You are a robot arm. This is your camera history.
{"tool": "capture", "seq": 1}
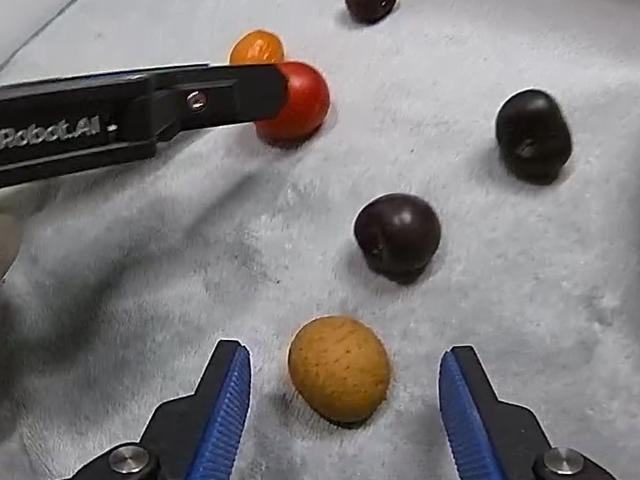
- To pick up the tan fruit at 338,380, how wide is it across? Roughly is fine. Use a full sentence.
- The tan fruit at 338,380 is approximately 28 mm in width.
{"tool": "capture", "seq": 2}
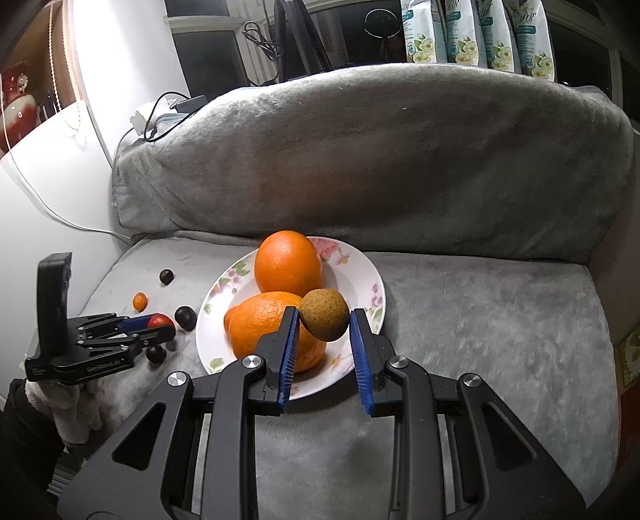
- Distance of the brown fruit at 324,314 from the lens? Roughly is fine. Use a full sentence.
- From the lens, the brown fruit at 324,314 is about 113 mm away.
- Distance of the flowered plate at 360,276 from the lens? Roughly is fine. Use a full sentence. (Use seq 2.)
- Looking through the camera, the flowered plate at 360,276 is about 225 mm away.
